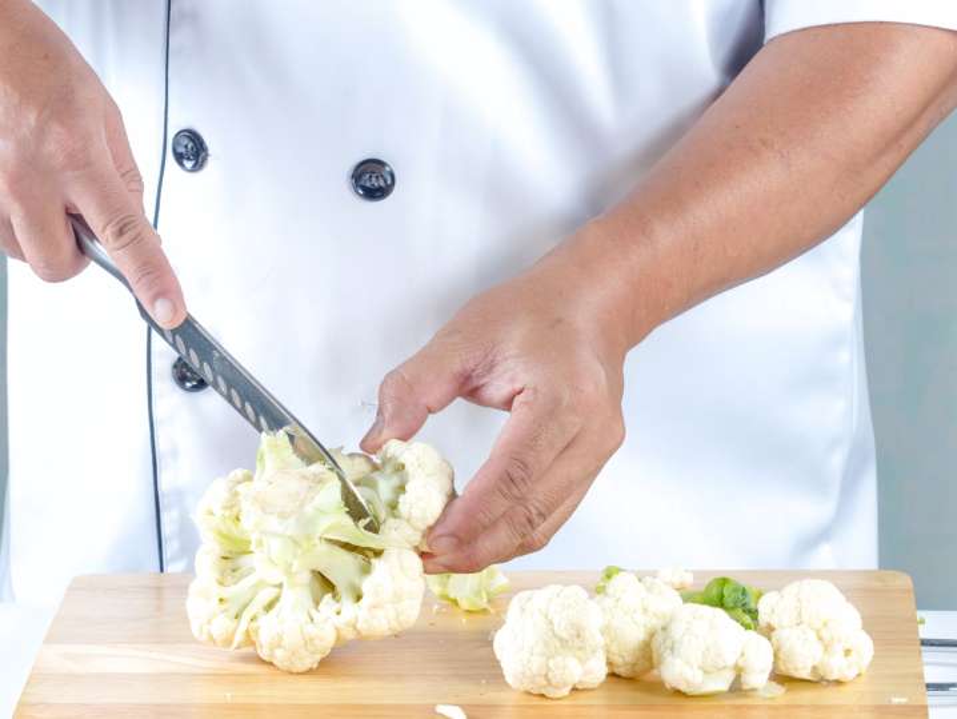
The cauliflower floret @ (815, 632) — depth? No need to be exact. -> 128 centimeters
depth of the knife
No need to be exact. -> 127 centimeters
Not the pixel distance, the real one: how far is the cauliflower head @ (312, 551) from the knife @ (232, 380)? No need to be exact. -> 9 centimeters
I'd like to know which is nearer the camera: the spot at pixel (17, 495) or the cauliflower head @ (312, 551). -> The cauliflower head @ (312, 551)
